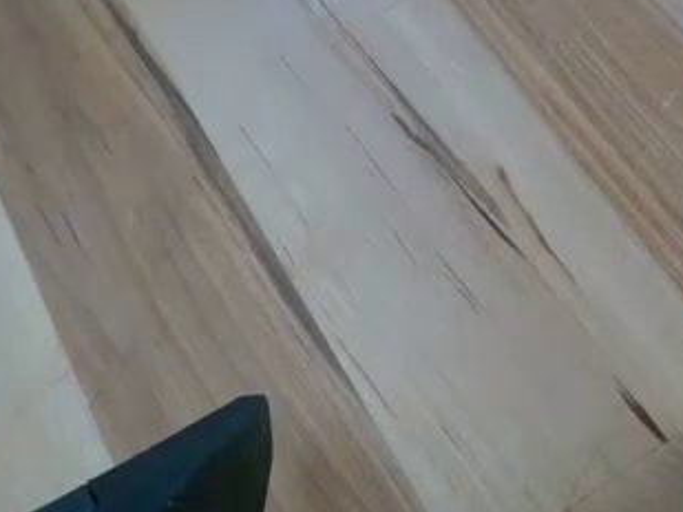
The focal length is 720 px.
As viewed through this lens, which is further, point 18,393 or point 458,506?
point 18,393

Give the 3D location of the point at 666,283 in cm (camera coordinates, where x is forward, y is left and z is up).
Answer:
(11.5, -5.5, -0.5)

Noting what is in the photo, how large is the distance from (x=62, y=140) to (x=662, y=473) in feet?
0.45

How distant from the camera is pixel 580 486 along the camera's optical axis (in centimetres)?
10.8

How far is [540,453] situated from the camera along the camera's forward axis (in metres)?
0.11

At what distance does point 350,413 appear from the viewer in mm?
124

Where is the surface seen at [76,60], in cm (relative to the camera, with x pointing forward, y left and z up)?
(17.2, 5.7, 4.3)

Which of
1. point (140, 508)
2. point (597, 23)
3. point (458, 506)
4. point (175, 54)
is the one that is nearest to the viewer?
point (140, 508)

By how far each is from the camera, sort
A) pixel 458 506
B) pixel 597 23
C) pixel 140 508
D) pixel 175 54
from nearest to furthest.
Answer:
pixel 140 508
pixel 458 506
pixel 597 23
pixel 175 54

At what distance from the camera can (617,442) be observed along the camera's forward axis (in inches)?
4.28

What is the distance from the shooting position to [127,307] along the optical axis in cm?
14.4

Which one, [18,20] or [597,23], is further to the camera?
[18,20]

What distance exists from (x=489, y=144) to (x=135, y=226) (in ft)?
0.23

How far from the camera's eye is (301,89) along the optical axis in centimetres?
15.2

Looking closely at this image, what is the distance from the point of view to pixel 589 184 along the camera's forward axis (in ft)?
0.41

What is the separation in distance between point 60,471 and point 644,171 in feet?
0.39

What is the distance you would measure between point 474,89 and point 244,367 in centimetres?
6.9

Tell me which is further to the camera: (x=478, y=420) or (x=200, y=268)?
(x=200, y=268)

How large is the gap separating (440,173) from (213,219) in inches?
1.79

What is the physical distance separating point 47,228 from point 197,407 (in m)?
0.05

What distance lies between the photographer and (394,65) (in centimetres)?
14.7

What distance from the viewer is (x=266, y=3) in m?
0.16

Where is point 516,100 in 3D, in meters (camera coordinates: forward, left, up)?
(0.137, -0.034, 0.030)
